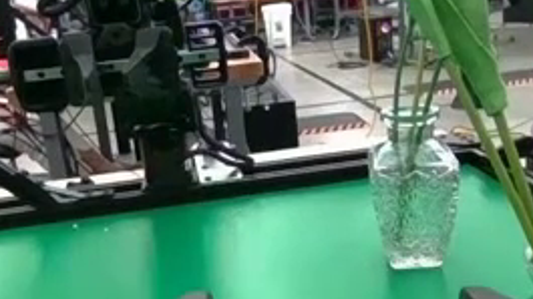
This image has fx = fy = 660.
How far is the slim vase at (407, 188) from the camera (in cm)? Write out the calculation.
True size ≈ 6.9 cm
Edge pixels: (373, 188), (457, 188)
Size in the image = 457 - 373 = 84 px
Distance from the camera = focal length * true size / size in the image = 660 * 6.9 / 84 = 54.2 cm
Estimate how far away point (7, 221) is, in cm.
78.0
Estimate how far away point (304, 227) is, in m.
0.679
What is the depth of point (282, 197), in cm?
77.5
